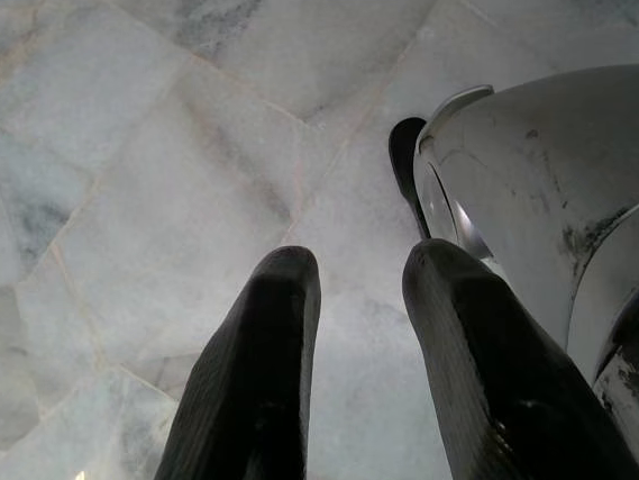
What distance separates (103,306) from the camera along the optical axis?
708 millimetres

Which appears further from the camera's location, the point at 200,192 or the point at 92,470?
the point at 92,470

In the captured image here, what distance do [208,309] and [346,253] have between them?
222mm

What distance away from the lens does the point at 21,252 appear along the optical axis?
28.04 inches

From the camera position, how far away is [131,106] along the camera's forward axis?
2.157 ft

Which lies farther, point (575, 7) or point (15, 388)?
point (15, 388)

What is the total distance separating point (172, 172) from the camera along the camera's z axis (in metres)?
0.664

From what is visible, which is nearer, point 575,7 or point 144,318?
point 575,7

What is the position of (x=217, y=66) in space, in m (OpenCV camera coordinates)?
(-0.142, -0.240, 0.635)

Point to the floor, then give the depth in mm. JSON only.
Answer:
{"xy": [136, 128], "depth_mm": 661}

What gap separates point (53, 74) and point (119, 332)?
390mm

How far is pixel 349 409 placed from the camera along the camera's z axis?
26.93 inches

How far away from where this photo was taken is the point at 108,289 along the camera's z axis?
703 millimetres

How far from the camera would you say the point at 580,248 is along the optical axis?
0.394ft

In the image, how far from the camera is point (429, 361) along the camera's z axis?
8.4 centimetres

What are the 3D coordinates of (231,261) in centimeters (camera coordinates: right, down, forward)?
(-12.7, 3.1, 67.2)

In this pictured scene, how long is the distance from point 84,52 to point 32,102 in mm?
111

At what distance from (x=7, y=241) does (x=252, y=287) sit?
78.7 cm
